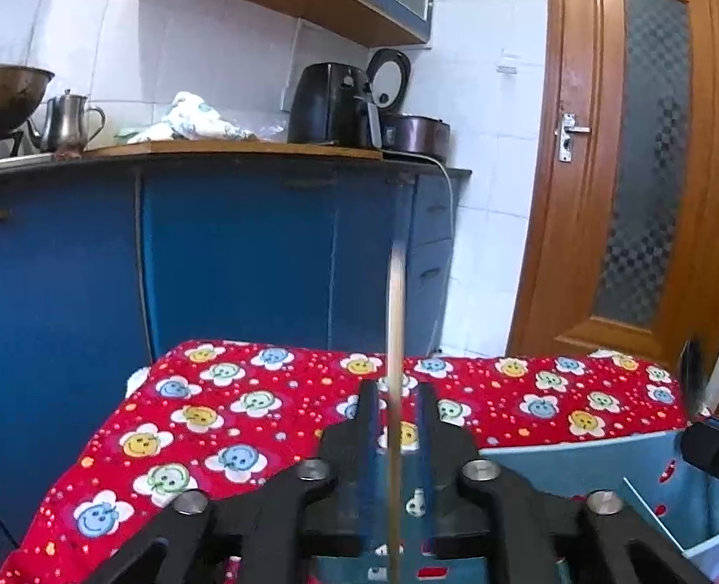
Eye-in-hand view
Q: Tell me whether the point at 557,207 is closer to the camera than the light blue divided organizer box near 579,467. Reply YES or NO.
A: NO
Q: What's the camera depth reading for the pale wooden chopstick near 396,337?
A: 12.5 centimetres
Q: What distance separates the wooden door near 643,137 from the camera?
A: 104.3 centimetres
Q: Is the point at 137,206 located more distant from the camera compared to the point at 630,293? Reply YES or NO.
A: NO
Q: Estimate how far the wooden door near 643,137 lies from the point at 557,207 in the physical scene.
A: 42.4 centimetres
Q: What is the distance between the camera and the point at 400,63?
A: 138.5 centimetres
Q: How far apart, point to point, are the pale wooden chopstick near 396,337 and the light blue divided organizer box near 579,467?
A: 9.1 centimetres
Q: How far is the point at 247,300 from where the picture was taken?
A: 74.1 centimetres
